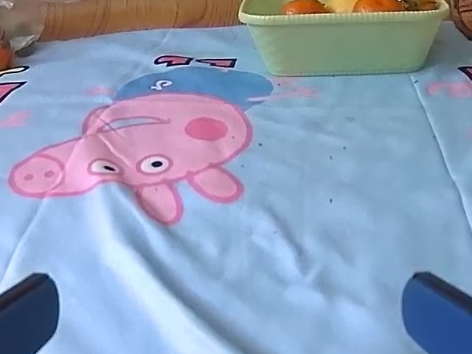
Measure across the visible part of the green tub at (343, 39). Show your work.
Actual size ≈ 15.1 cm
Opposite edges: (250, 30), (440, 24)
Size in pixels = √((440 - 250)² + (30 - 24)²) = 190 px
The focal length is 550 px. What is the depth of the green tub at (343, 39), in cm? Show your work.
Depth = focal length · actual size / size in pixels = 550 · 15.1 / 190 = 43.7 cm
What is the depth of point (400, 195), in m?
0.28
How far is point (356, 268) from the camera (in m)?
0.24
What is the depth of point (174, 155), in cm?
34.5
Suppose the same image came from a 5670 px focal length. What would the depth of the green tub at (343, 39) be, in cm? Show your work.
Depth = focal length · actual size / size in pixels = 5670 · 15.1 / 190 = 450.6 cm
